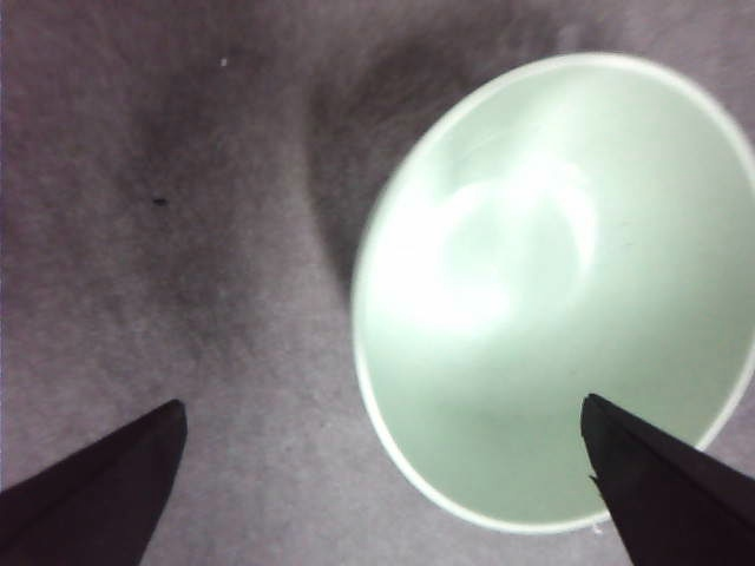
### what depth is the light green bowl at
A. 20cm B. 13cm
A

